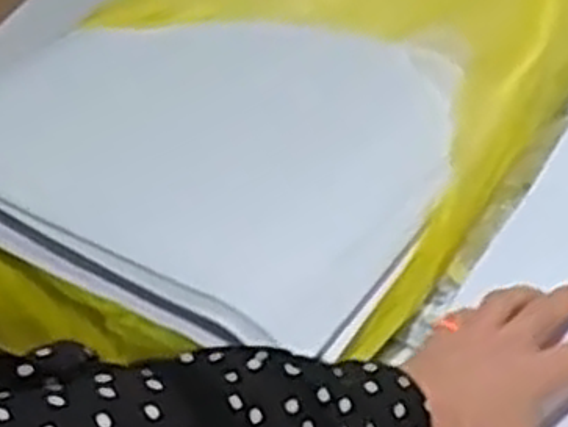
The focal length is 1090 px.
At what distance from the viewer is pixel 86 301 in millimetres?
664

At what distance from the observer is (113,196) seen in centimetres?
74.8

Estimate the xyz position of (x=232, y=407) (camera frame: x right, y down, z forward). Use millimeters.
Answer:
(-20, 75, 423)

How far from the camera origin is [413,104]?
76.2 centimetres

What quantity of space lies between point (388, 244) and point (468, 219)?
68mm

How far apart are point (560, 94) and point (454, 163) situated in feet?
0.487

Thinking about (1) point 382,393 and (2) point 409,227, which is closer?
(1) point 382,393

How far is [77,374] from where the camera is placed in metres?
0.409

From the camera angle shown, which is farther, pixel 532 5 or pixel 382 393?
pixel 532 5

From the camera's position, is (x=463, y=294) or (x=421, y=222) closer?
(x=463, y=294)

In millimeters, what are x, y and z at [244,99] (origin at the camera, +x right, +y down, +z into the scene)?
(-27, -79, 763)

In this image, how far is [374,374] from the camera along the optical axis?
482 millimetres

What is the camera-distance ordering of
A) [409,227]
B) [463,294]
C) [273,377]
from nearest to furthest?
[273,377]
[463,294]
[409,227]

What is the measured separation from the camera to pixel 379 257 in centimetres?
67.8

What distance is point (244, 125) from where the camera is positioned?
0.754 m

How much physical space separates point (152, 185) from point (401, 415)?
1.053 ft

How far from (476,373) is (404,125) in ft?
0.830

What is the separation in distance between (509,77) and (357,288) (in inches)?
9.73

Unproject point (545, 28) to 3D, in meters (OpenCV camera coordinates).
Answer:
(0.211, -0.149, 0.865)

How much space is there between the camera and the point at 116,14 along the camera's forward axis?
0.835 metres

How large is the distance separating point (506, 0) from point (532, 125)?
140 millimetres

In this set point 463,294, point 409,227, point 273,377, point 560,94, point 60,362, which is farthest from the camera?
point 560,94

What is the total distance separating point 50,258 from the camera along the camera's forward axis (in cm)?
68.4
